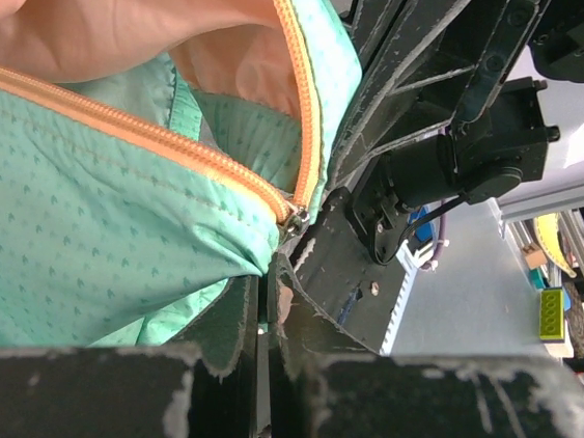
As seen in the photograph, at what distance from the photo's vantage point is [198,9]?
0.136m

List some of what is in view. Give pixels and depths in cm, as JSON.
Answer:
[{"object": "small slider", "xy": [295, 219], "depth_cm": 13.6}]

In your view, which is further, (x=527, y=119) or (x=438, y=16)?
(x=527, y=119)

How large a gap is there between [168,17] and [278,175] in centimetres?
6.3

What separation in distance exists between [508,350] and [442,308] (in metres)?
0.192

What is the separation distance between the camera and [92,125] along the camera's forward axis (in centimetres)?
12.7

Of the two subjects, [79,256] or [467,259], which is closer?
[79,256]

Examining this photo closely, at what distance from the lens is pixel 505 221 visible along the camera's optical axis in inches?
29.34

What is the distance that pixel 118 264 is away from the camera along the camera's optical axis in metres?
0.133

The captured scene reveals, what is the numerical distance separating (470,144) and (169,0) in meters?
0.306

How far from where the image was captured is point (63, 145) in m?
0.131

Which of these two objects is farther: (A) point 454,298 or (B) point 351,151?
(A) point 454,298

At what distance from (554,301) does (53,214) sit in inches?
31.97

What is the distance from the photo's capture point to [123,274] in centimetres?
13.4

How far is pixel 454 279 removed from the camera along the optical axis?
53.3cm

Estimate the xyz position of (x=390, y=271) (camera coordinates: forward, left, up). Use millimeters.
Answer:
(422, -91, -48)

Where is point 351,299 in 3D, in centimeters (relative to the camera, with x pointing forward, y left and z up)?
(36.2, -4.7, -6.4)

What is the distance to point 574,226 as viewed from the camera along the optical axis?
3.663ft
